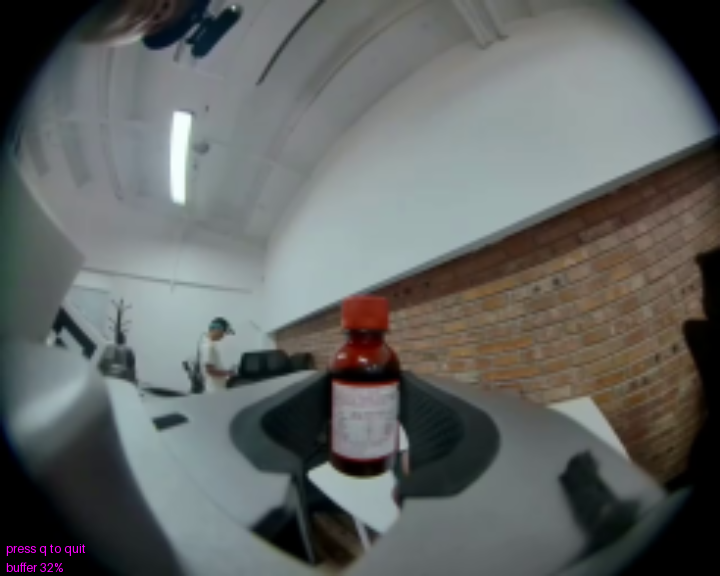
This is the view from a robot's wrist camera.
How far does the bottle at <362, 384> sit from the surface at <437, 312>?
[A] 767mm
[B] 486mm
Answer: A
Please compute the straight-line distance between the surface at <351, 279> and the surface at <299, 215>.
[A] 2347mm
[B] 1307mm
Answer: B
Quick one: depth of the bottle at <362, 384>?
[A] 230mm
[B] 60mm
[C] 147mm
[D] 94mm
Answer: D
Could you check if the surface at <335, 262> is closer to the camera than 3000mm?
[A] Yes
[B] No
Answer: A
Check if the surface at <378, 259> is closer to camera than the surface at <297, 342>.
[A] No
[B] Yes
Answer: B
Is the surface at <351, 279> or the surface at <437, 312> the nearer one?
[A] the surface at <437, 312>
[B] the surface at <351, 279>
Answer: A
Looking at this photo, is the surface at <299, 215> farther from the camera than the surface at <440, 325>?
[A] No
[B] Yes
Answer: B
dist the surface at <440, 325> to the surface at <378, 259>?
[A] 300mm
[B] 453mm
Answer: B
